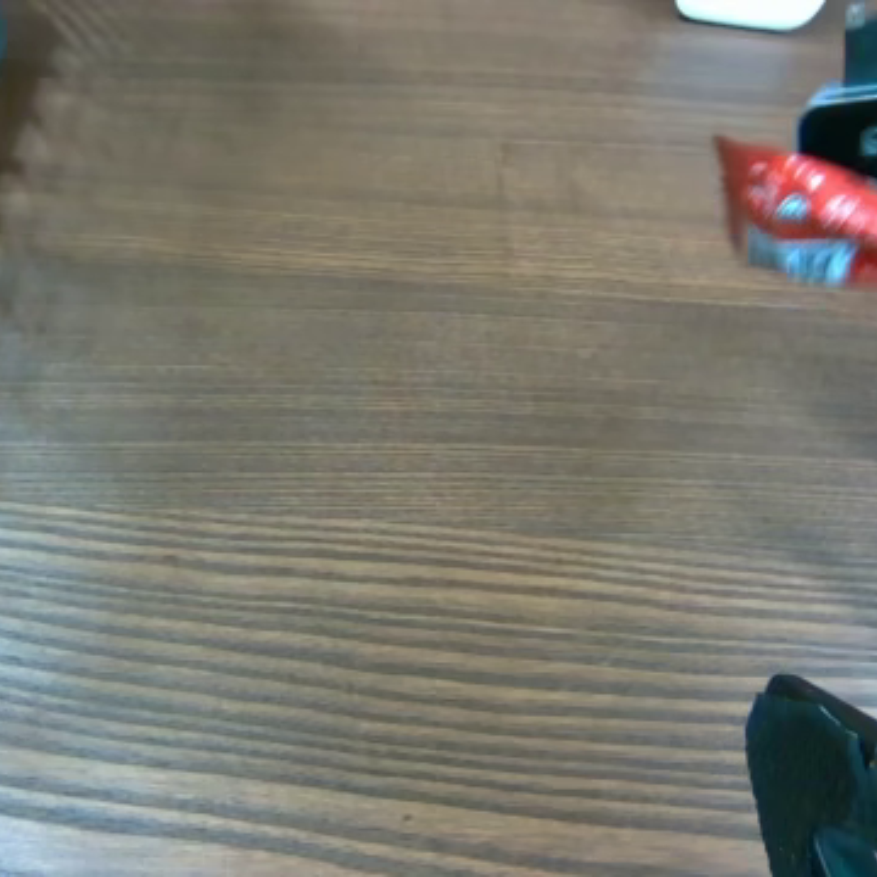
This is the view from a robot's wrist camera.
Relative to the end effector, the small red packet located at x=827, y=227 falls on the right.
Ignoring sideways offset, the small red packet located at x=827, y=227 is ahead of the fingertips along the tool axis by 10.1 centimetres.
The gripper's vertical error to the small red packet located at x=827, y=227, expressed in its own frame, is 3.9 centimetres up.
